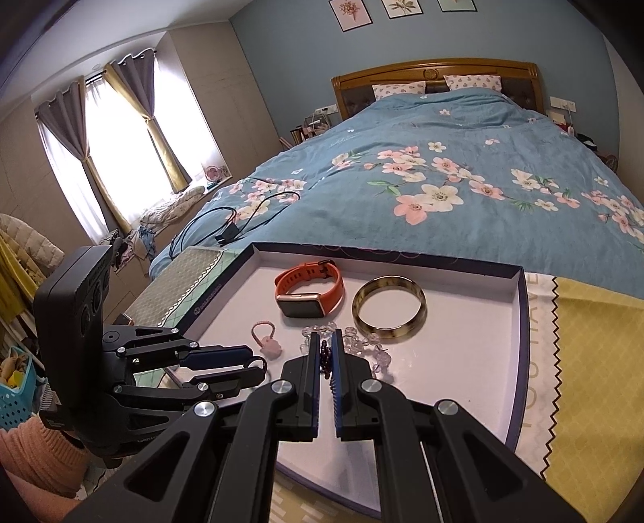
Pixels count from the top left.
(1) What's the actual width across the orange watch seen at (305, 304), in inches?
Solution: approx. 2.4 inches
(2) Quick one: depth of the orange watch seen at (305, 304), in inches?
Solution: approx. 8.3 inches
